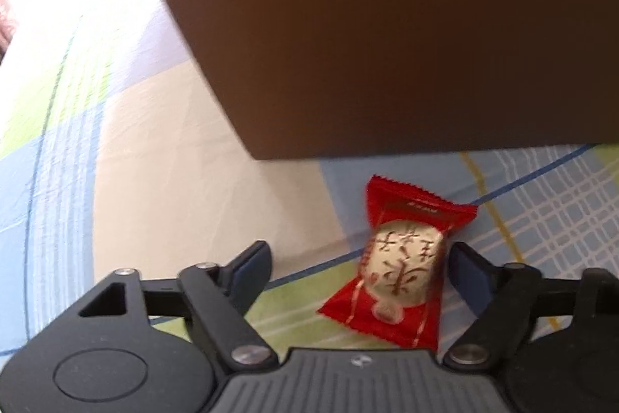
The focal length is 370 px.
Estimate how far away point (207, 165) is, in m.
0.197
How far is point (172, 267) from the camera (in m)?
0.168
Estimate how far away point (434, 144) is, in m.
0.182
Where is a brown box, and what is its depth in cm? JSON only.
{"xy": [583, 8], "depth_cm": 10.4}
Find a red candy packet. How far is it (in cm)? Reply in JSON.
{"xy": [392, 301], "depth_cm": 13.7}
